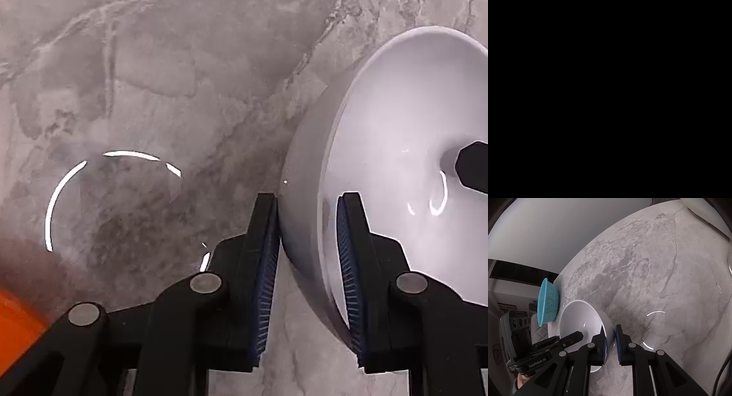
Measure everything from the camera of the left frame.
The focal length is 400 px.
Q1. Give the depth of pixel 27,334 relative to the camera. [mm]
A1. 159 millimetres

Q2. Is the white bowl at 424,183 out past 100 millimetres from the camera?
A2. yes

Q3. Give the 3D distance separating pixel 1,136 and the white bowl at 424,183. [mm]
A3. 186 millimetres

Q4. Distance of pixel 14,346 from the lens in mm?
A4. 158 millimetres

